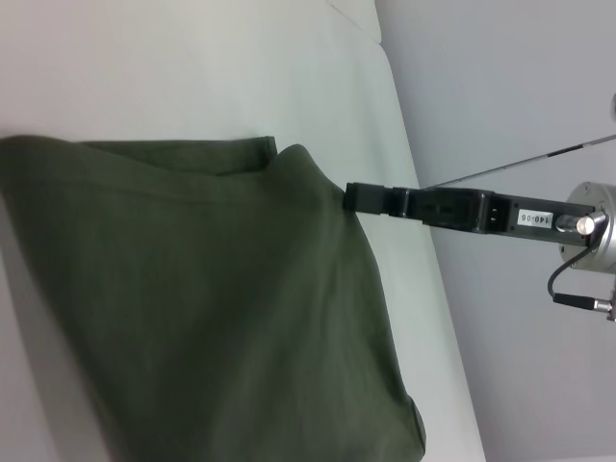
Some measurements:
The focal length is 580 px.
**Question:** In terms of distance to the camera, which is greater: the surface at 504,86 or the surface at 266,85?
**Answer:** surface at 504,86

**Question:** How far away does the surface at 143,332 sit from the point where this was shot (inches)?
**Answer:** 9.5

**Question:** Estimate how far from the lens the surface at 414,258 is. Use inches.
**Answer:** 26.8

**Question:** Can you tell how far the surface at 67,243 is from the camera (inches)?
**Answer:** 9.0

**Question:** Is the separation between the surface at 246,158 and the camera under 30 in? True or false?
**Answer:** True.

